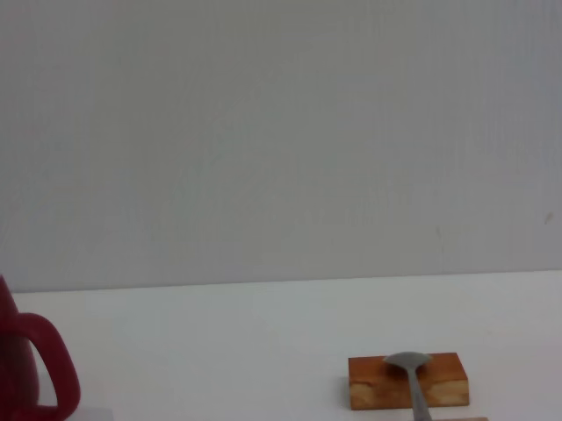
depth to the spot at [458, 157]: 440 mm
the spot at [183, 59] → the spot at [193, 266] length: 188 mm
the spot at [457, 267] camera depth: 467 mm
